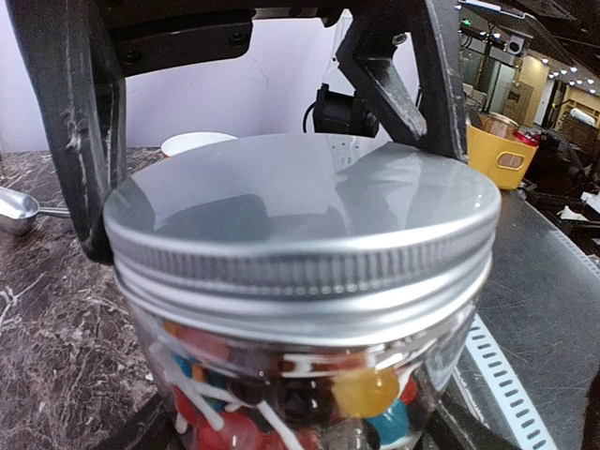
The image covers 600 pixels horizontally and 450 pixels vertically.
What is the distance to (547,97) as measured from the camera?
10.965ft

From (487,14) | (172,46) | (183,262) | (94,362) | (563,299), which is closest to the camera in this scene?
(183,262)

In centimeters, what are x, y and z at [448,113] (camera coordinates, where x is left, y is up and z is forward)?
(-4.1, 3.0, 7.5)

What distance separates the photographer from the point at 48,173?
0.42 m

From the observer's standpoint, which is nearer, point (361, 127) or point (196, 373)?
point (196, 373)

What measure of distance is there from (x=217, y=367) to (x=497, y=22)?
752 millimetres

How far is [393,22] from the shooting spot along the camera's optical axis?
90 millimetres

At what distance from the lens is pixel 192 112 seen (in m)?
0.60

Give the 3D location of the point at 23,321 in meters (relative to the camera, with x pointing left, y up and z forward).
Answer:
(0.234, -0.083, 0.205)

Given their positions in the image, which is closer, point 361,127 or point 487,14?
point 361,127

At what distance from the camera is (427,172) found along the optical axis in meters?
0.07

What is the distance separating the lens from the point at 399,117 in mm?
95

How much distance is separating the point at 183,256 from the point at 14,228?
0.38 meters

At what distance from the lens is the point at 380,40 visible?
101mm

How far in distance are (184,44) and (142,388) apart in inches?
8.27

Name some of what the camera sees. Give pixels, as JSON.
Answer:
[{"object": "candies", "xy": [364, 391]}, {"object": "silver lid", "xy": [300, 198]}]

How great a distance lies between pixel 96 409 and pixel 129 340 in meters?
0.06

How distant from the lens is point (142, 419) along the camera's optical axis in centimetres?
6.7
